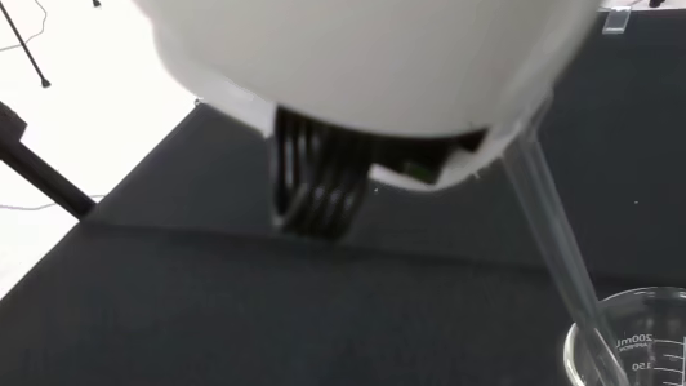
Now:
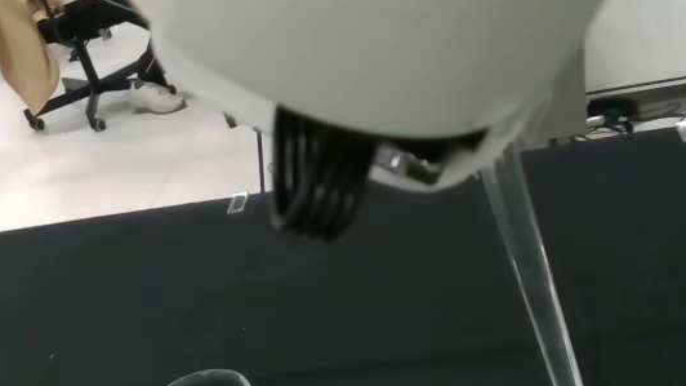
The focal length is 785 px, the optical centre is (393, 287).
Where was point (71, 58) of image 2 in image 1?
out of view
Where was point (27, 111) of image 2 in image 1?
out of view
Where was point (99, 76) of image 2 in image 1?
out of view
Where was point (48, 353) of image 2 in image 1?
[374, 187]
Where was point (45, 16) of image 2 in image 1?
out of view
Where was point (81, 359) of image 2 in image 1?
[415, 204]
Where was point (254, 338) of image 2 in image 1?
[655, 224]
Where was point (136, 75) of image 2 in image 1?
out of view
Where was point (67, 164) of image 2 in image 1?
out of view
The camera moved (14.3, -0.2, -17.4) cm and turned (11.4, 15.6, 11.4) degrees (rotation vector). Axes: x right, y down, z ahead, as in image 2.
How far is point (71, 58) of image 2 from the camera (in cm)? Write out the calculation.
Match in image 1: out of view, so can't triangulate
Depth ~ 394.9 cm
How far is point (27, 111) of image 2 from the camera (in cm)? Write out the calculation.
Match in image 1: out of view, so can't triangulate
Depth ~ 362.8 cm
